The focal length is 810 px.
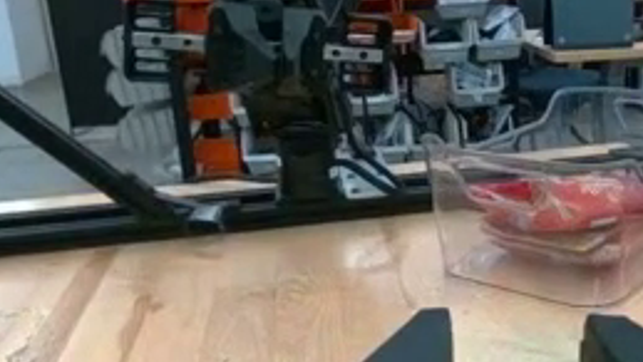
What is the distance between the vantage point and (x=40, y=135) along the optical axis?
765mm

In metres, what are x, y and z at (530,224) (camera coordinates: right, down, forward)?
(0.158, 0.033, 0.581)

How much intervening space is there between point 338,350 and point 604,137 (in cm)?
35.7

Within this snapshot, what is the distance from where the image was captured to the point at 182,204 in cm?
79.6

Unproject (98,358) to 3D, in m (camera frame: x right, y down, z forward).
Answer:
(-0.142, 0.116, 0.538)

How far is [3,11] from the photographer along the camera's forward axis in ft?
16.68

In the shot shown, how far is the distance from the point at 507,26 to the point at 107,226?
1942mm

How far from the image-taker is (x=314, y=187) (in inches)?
30.66

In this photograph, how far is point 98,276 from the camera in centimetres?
69.2

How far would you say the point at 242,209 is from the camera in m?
0.78

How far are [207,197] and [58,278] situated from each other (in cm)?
19.8

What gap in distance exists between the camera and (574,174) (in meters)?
0.59

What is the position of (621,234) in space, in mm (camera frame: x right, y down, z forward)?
(224, 40, 566)

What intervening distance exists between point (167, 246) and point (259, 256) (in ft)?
0.34

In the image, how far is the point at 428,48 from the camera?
8.170ft

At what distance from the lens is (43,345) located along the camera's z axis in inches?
22.24
